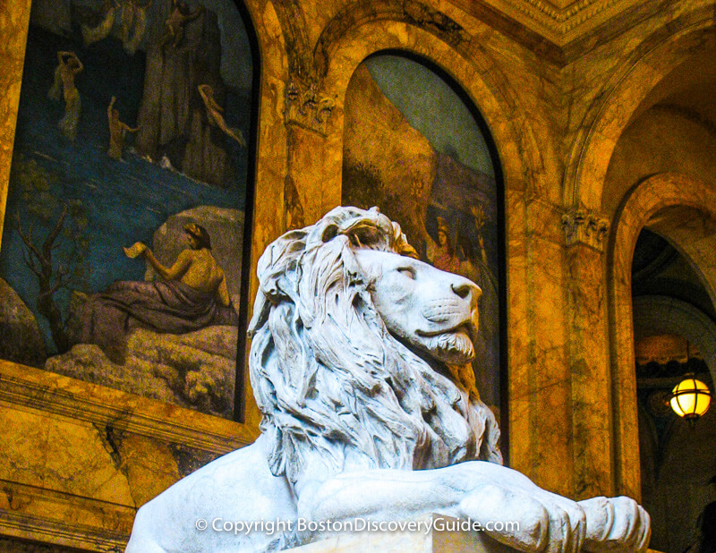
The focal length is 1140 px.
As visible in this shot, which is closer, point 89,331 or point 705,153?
point 89,331

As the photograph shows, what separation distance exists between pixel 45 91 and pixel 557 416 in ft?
17.6

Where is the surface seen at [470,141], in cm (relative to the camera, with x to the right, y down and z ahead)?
(110, -132, 1121)

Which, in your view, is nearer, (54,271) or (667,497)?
(54,271)

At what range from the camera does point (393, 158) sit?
1034cm

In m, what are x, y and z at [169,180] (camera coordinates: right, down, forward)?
(-1.40, -0.71, 8.45)

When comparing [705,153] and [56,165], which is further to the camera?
[705,153]

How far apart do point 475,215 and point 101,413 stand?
4.82 m

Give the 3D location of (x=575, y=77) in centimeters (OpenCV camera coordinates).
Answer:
(229, -210, 1205)

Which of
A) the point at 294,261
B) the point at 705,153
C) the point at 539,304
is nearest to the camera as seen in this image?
the point at 294,261

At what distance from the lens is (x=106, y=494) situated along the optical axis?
712 cm

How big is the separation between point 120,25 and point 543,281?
4673 millimetres

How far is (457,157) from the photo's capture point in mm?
11031

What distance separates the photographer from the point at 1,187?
24.0 feet

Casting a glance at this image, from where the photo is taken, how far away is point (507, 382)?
10359mm

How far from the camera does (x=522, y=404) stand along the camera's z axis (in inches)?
407

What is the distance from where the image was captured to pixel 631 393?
36.6ft

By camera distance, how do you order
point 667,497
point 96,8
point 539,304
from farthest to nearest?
1. point 667,497
2. point 539,304
3. point 96,8

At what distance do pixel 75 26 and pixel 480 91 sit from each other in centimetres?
444

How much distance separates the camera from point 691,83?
40.7 ft

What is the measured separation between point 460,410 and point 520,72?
9135mm

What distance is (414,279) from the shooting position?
3.18m

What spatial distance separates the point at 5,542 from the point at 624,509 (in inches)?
193
